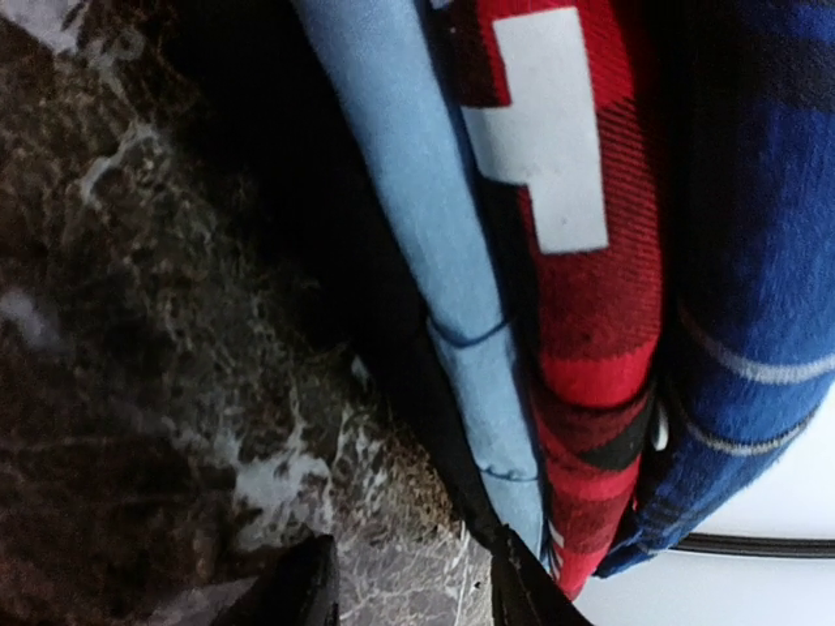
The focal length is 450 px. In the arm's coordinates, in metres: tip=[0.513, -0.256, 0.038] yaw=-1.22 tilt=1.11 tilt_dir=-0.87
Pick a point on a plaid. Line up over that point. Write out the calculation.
Plaid: pixel (749, 346)
Where the gripper would land: (346, 530)
Offset right in the image ≈ -0.014 m, after correcting for the viewing angle (in raw pixels, the point is right of the landing spot)
Offset up in the image ≈ 0.054 m
Image right, in the arm's axes = (cos(yaw), sin(yaw)) = (cos(-1.22), sin(-1.22)) = (0.344, -0.939)
Image up, in the arm's axes = (-sin(yaw), cos(yaw)) = (0.939, 0.344)
Move = offset right × image right + offset up × image up = -0.014 × (0.344, -0.939) + 0.054 × (0.939, 0.344) = (0.046, 0.032) m
New position = tip + move = (0.513, -0.256) + (0.046, 0.032) = (0.559, -0.224) m
Distance to move = √(0.046² + 0.032²) = 0.056 m
Lined up to begin with (within 0.02 m)? 0.056 ≥ 0.02, so no
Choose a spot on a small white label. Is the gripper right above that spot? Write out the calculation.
Small white label: pixel (538, 142)
Where the gripper would land: (346, 530)
Offset right in the image ≈ -0.025 m, after correcting for the viewing angle (in raw pixels, the point is right of the landing spot)
Offset up in the image ≈ 0.078 m
Image right, in the arm's axes = (cos(yaw), sin(yaw)) = (cos(-1.22), sin(-1.22)) = (0.344, -0.939)
Image up, in the arm's axes = (-sin(yaw), cos(yaw)) = (0.939, 0.344)
Move = offset right × image right + offset up × image up = -0.025 × (0.344, -0.939) + 0.078 × (0.939, 0.344) = (0.065, 0.050) m
New position = tip + move = (0.513, -0.256) + (0.065, 0.050) = (0.578, -0.206) m
Distance to move = √(0.065² + 0.050²) = 0.082 m
Lined up (within 0.02 m)? 0.082 ≥ 0.02, so no
